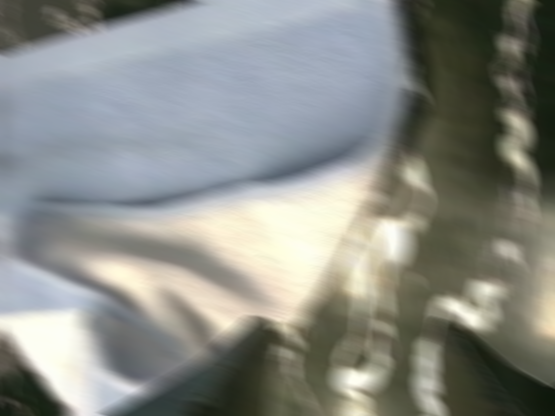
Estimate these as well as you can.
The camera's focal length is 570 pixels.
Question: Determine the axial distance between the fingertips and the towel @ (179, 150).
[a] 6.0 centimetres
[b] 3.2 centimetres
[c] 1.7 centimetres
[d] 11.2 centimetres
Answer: d

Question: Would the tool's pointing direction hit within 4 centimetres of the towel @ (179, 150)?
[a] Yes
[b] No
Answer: b

